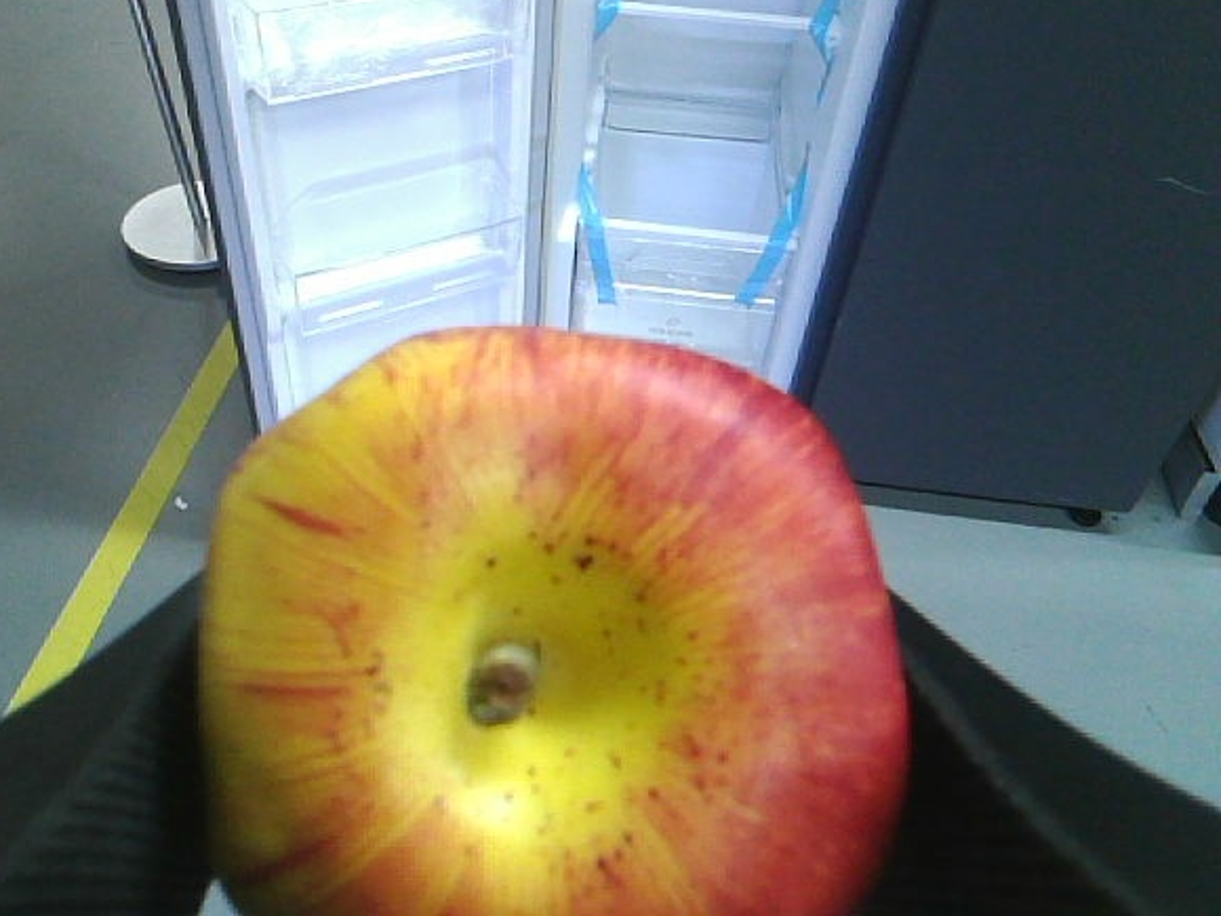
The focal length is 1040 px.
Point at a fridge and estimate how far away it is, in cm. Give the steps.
Pixel: (573, 116)
Edge pixels: (201, 167), (855, 167)
Span in the image = 855 - 201 = 654 px
True span: about 74.7 cm
Distance = focal length * true span / span in the image = 1040 * 74.7 / 654 = 118.8 cm
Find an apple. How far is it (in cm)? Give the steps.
Pixel: (550, 636)
Edge pixels: (203, 622), (893, 622)
Span in the image = 893 - 203 = 690 px
True span: about 6.1 cm
Distance = focal length * true span / span in the image = 1040 * 6.1 / 690 = 9.2 cm
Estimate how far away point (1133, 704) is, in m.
1.284
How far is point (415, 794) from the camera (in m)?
0.085
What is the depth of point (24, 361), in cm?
168.4
